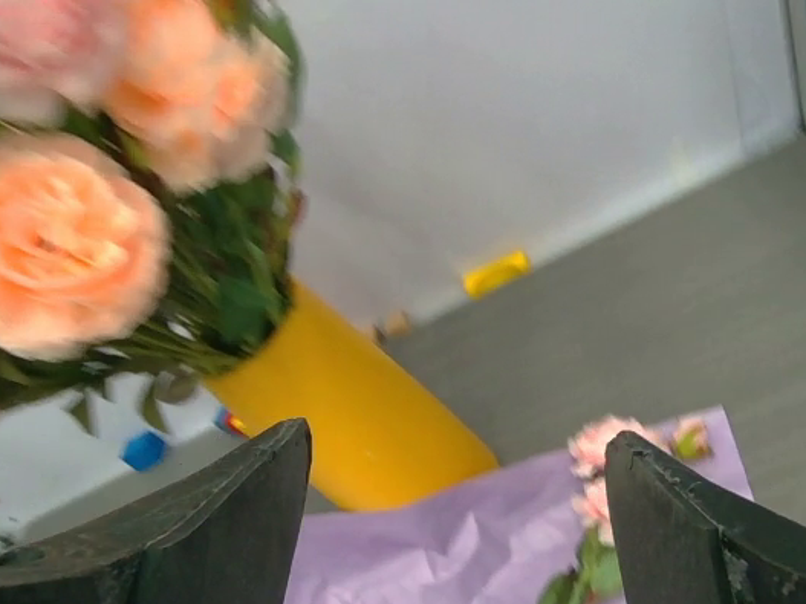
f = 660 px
the bouquet @ column 60, row 199 left or right of hand: left
the bouquet @ column 60, row 199 depth along approach from the gripper tips (cm): 10.2
the flower @ column 32, row 248 L-R distance from jaws (cm; use signs: + is right): -14.2
